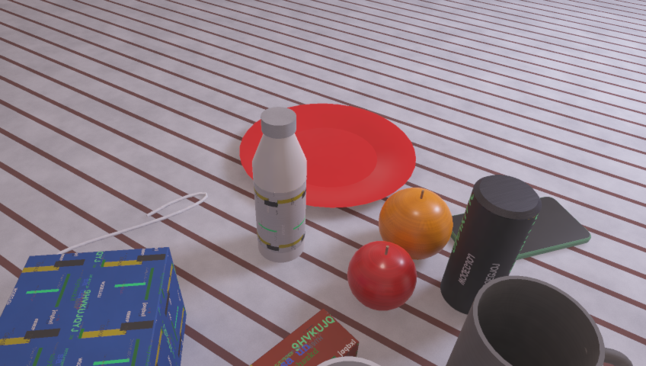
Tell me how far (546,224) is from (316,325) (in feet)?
1.009

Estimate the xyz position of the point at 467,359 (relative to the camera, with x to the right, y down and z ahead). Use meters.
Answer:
(0.099, 0.121, 0.307)

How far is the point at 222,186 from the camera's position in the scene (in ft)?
1.807

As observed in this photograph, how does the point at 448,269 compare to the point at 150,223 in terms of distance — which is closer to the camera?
the point at 448,269

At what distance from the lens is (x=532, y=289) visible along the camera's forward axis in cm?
32.7

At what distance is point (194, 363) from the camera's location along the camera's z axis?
1.234 ft

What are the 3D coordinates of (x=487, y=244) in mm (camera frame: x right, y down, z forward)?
(132, 49, 362)

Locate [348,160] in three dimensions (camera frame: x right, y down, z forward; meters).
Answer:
(0.034, -0.030, 0.596)

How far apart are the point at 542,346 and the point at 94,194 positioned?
490mm

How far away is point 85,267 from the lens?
0.333m

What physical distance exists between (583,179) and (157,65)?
69.8 cm

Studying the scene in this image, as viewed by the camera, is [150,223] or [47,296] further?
[150,223]

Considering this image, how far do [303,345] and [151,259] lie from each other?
0.134 m

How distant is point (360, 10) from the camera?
3.468 feet

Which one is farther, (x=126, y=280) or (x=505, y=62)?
(x=505, y=62)

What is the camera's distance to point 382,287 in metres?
0.387

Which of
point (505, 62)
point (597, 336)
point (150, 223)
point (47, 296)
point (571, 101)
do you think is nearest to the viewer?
point (597, 336)

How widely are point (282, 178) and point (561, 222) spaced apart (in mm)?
338

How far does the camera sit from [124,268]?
13.15 inches

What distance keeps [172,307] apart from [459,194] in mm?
364

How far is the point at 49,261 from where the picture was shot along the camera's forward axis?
33.5 centimetres

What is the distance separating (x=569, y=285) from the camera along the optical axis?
457 mm

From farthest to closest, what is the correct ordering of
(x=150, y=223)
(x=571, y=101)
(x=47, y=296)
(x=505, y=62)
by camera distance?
(x=505, y=62), (x=571, y=101), (x=150, y=223), (x=47, y=296)
